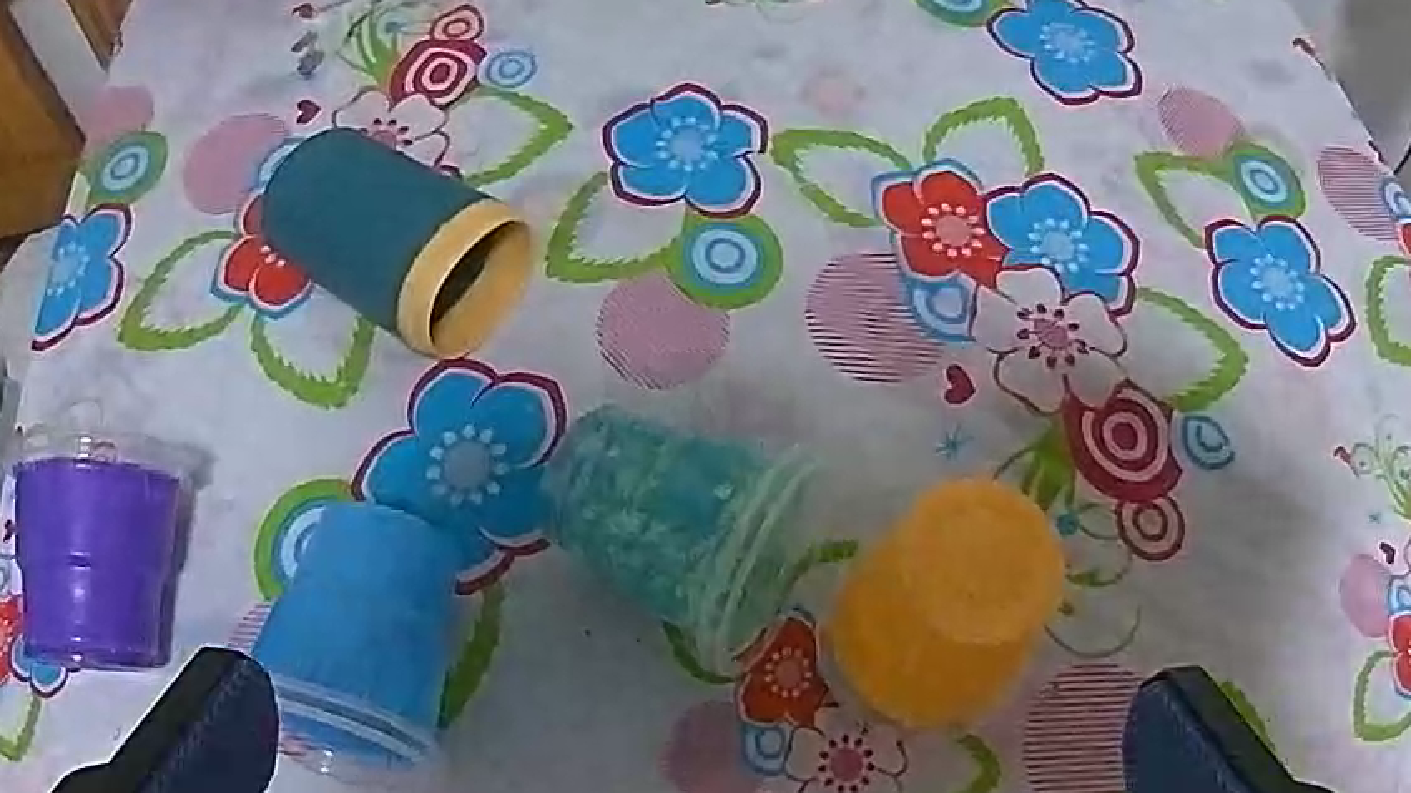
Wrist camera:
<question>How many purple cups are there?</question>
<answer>There is one purple cup.</answer>
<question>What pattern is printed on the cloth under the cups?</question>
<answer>Colourful flowers, leaves and circles</answer>
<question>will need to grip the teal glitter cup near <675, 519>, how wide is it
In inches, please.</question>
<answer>2.5</answer>
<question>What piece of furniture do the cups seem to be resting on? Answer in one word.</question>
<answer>Table</answer>
